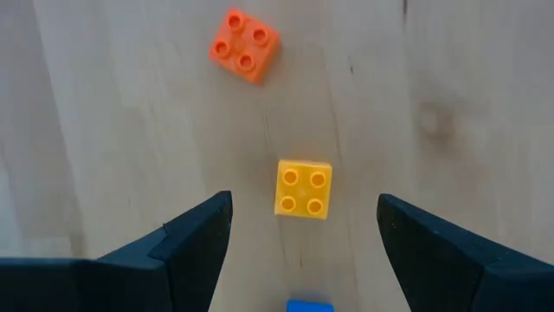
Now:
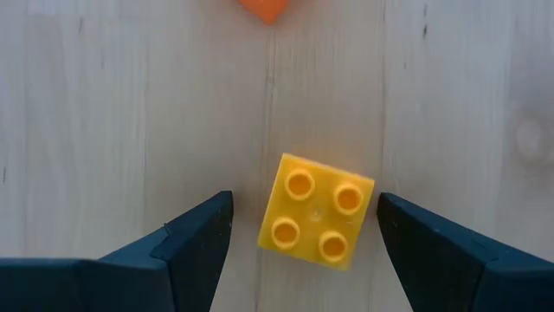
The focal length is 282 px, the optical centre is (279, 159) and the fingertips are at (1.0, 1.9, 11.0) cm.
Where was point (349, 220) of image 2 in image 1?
[321, 191]
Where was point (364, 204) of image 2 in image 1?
[328, 180]
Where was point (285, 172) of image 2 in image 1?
[281, 172]
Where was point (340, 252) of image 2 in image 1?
[319, 209]
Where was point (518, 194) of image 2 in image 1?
[431, 162]
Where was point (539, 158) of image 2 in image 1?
[440, 135]
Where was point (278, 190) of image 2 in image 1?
[279, 183]
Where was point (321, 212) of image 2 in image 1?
[305, 189]
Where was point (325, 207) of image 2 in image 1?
[306, 186]
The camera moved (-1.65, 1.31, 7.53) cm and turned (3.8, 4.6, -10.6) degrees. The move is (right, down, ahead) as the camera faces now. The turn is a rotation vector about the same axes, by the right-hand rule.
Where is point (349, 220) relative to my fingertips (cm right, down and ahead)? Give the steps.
In image 1: (321, 191)
Lens distortion: small
With the camera's turn undone = (321, 191) rotated by (-3.8, -4.6, 10.6) degrees = (290, 215)
Disparity in x = 290 - 349 = -59 px
Pixels from centre = 290 - 279 = 11 px
Depth = (focal length * move right - pixels from centre * move ahead) / disparity = (282 * (-1.65) - 11 * 7.53) / (-59) = (-465.3 - 82.83) / (-59) = -548.13 / (-59) = 9.3 cm
Right of the camera = (x - centre x) * depth / focal length = (349 - 279) * 9.3 / 282 = 2.3 cm
Down from the camera = (y - centre y) * depth / focal length = (220 - 159) * 9.3 / 282 = 2.0 cm
Offset = (right, down, depth) - fingertips = (2.3, 2.0, 9.3) - (1.0, 1.9, 11.0) = (1.3, 0.1, -1.7) cm
If I closed now, would that point be between the fingertips? yes
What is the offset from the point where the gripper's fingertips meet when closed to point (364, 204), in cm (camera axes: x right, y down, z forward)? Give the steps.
In image 1: (328, 180)
Lens distortion: small
With the camera's turn undone = (328, 180) rotated by (-3.8, -4.6, 10.6) degrees = (299, 205)
Disparity in x = 299 - 364 = -65 px
Pixels from centre = 299 - 279 = 20 px
Depth = (focal length * move right - pixels from centre * move ahead) / disparity = (282 * (-1.65) - 20 * 7.53) / (-65) = (-465.3 - 150.6) / (-65) = -615.9 / (-65) = 9.5 cm
Right of the camera = (x - centre x) * depth / focal length = (364 - 279) * 9.5 / 282 = 2.9 cm
Down from the camera = (y - centre y) * depth / focal length = (204 - 159) * 9.5 / 282 = 1.5 cm
Offset = (right, down, depth) - fingertips = (2.9, 1.5, 9.5) - (1.0, 1.9, 11.0) = (1.9, -0.4, -1.5) cm
If I closed now, would that point be between the fingertips? yes
